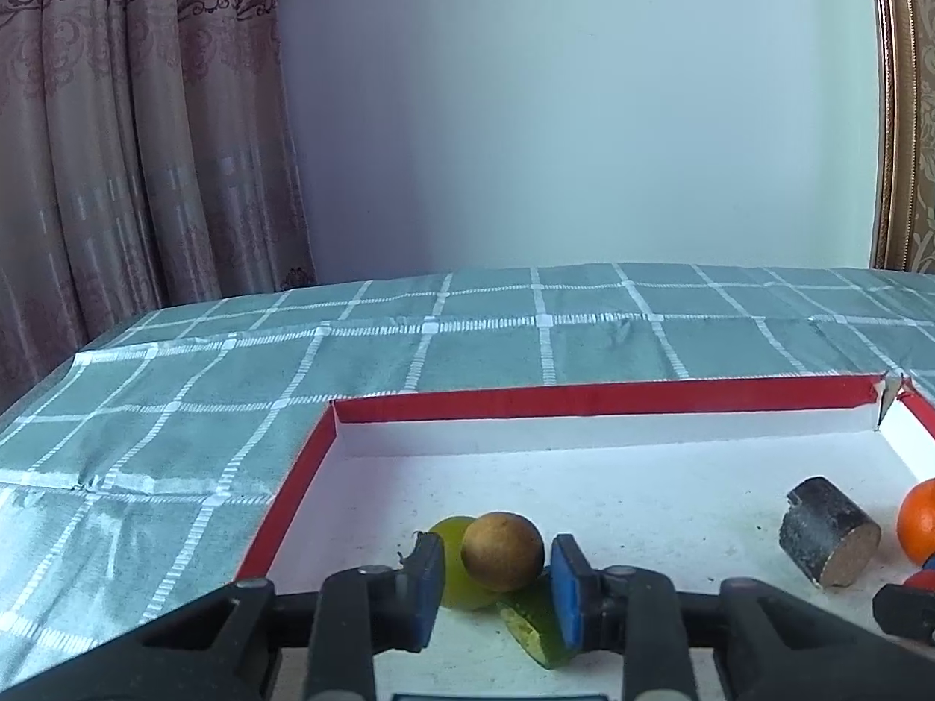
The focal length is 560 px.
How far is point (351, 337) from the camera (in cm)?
44.2
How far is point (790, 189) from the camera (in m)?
0.919
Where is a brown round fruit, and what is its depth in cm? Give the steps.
Location: (501, 545)
Endpoints: (502, 512), (502, 592)
Size in the image = 592 - 512 = 80 px
Actual size ~ 2.4 cm
Depth = focal length * actual size / size in the image = 560 * 2.4 / 80 = 16.8 cm
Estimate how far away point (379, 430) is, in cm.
28.4
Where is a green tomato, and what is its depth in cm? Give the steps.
Location: (460, 596)
Endpoints: (444, 519), (472, 609)
Size in the image = sqrt((472 - 444)**2 + (609 - 519)**2) = 94 px
Actual size ~ 3.4 cm
Depth = focal length * actual size / size in the image = 560 * 3.4 / 94 = 20.3 cm
